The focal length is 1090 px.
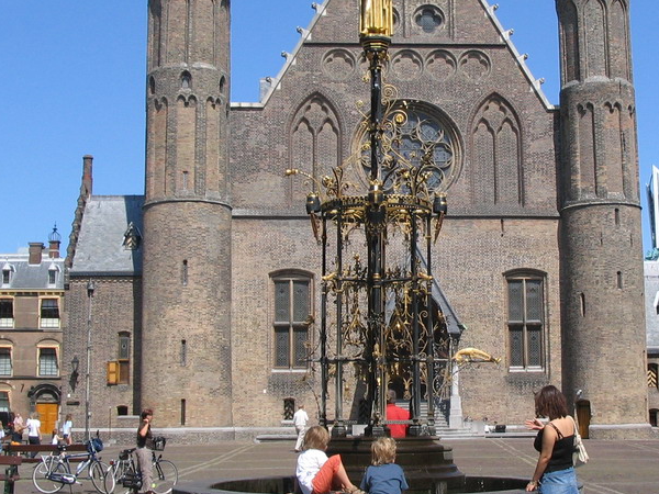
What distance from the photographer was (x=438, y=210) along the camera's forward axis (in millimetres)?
12159

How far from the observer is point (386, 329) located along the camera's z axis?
1178 centimetres

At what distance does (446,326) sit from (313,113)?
9.64m

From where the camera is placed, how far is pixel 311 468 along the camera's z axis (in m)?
9.44

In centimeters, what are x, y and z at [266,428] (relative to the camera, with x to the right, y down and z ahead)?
(-225, 652, 3950)

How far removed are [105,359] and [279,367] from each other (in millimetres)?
6364

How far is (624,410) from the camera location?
38.7 m

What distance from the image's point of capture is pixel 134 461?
19605 millimetres

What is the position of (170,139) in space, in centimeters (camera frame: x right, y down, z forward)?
(-569, -385, 3977)

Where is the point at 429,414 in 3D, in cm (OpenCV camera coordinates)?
(115, 192, 1250)

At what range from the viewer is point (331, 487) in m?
9.29

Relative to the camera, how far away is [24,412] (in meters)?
77.1

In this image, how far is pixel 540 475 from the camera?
943 cm

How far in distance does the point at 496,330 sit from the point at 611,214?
19.7ft

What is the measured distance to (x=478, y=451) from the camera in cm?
3024

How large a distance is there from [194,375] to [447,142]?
1294 centimetres

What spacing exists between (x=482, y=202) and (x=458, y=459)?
15.7m

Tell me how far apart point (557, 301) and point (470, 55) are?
10104mm
